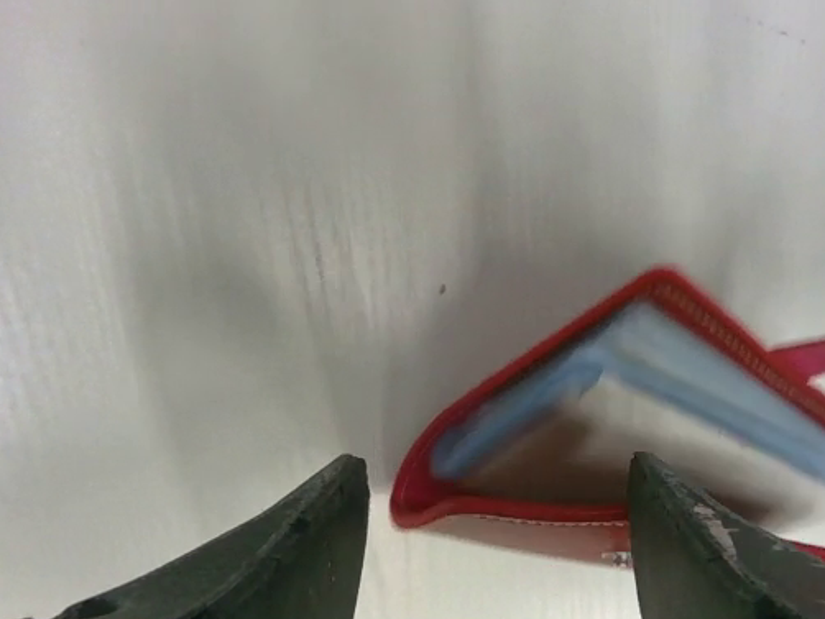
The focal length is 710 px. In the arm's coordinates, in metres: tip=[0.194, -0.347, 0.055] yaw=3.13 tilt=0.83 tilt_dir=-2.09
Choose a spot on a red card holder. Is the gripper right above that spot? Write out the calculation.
Red card holder: pixel (433, 499)
Spot straight below the gripper: (467, 455)
Offset right in the picture ≈ -0.005 m
Offset up in the picture ≈ -0.013 m
Picture right, in the arm's axes = (cos(yaw), sin(yaw)) = (cos(3.13), sin(3.13)) = (-1.000, 0.012)
Picture up, in the arm's axes = (-sin(yaw), cos(yaw)) = (-0.012, -1.000)
Move = offset right × picture right + offset up × picture up = -0.005 × (-1.000, 0.012) + (-0.013) × (-0.012, -1.000) = (0.005, 0.013) m
Target = tip + move = (0.194, -0.347) + (0.005, 0.013) = (0.199, -0.334) m
Distance to move = √(0.005² + 0.013²) = 0.014 m
Lined up (within 0.02 m)? 0.014 < 0.02, so yes
